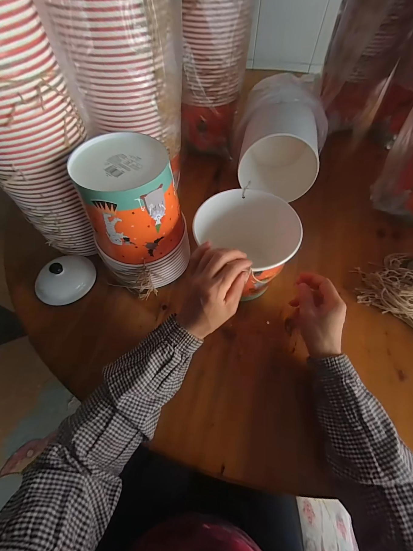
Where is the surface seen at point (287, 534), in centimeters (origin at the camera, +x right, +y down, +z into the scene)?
(13.8, 44.1, 39.8)

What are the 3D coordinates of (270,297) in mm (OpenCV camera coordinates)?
(120, 41, 438)

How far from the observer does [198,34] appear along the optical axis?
0.459 m

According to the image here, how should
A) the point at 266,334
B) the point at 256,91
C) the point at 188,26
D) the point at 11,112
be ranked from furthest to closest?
the point at 256,91 → the point at 188,26 → the point at 266,334 → the point at 11,112

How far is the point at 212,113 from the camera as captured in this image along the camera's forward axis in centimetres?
57.0

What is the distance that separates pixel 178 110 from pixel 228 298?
336 millimetres

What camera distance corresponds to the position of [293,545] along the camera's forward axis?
0.393 meters

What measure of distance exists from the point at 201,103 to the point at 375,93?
509 millimetres

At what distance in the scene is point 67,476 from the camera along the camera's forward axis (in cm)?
25.0

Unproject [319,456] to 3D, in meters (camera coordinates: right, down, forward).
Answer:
(0.153, 0.245, 0.317)

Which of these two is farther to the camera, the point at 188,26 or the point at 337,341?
the point at 188,26

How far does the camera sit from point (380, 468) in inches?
10.19

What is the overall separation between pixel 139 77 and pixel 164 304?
1.122 feet

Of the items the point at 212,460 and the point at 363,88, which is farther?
the point at 363,88

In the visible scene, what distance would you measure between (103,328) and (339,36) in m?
0.866

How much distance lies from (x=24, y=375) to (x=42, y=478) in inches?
44.47

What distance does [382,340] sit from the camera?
0.400 meters

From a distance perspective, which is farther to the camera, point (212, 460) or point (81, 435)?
point (212, 460)

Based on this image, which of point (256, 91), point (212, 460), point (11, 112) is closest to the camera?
point (11, 112)

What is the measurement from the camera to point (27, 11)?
250mm

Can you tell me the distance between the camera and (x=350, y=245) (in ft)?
1.663

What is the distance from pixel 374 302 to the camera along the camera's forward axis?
16.88 inches

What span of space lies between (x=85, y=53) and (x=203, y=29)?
302 mm
